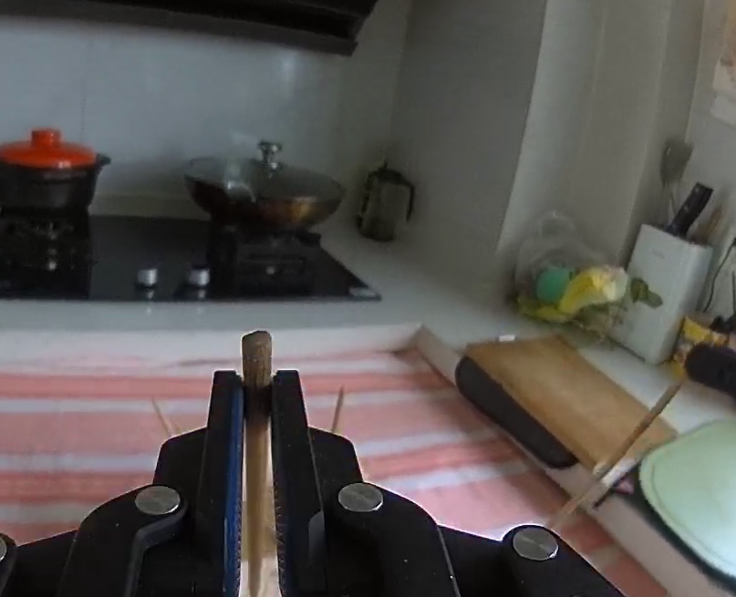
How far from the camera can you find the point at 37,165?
778mm

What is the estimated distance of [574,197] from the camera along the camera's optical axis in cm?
116.7

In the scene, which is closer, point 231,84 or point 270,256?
point 270,256

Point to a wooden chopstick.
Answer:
(255,461)

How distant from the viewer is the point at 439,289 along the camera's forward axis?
3.854ft

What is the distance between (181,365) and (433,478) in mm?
390

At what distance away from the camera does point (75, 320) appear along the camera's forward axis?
0.720 metres

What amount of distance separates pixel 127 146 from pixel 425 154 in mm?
707

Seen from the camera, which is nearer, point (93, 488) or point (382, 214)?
point (93, 488)

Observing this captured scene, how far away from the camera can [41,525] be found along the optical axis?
17.72 inches

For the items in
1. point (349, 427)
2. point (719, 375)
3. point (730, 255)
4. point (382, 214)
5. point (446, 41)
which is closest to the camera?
point (719, 375)

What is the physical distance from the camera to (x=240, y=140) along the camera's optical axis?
1284 mm

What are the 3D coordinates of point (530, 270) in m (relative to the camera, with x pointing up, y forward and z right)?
(0.052, 1.118, 0.333)

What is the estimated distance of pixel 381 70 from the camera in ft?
4.561

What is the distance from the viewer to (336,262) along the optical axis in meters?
1.180

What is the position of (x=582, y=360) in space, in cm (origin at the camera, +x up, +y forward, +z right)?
(-11.4, 94.8, 38.3)

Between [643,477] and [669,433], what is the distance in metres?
0.157

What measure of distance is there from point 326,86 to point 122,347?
886mm
